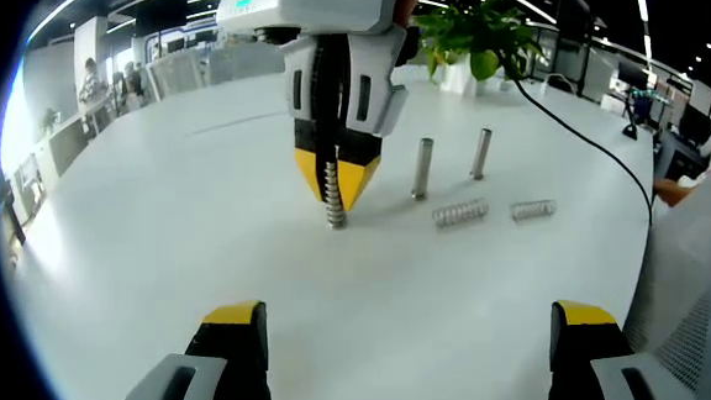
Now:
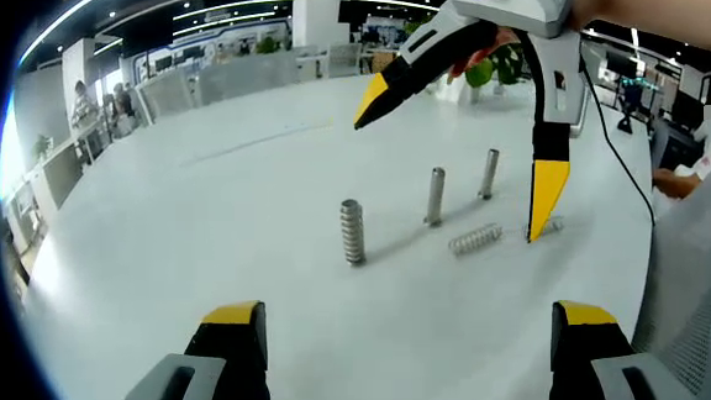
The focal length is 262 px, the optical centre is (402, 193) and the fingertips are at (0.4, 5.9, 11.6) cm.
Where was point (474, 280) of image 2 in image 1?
[459, 254]
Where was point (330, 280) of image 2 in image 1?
[317, 249]
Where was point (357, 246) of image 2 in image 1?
[340, 207]
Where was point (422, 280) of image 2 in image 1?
[403, 247]
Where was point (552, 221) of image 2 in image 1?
[543, 204]
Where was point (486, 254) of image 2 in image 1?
[472, 229]
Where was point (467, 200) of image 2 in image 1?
[458, 180]
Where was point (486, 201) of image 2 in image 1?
[477, 182]
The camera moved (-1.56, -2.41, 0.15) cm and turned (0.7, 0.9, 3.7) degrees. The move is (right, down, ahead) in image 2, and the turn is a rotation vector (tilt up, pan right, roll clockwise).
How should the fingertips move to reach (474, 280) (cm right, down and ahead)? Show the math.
Same point in image 1: (459, 254)
Lens distortion: too large to triangulate
Estimated depth ≈ 19.5 cm
Right of the camera ≈ 5.8 cm
Down from the camera ≈ 6.9 cm
Offset = (right, down, depth) − fingertips = (5.8, 6.9, 19.5) − (0.4, 5.9, 11.6) = (5.4, 1.0, 7.9) cm
Between the fingers? no
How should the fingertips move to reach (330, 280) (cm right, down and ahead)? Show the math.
Same point in image 1: (317, 249)
Lens distortion: too large to triangulate
Estimated depth ≈ 19.0 cm
Right of the camera ≈ -5.6 cm
Down from the camera ≈ 6.8 cm
Offset = (right, down, depth) − fingertips = (-5.6, 6.8, 19.0) − (0.4, 5.9, 11.6) = (-6.0, 0.9, 7.4) cm
Between the fingers? no
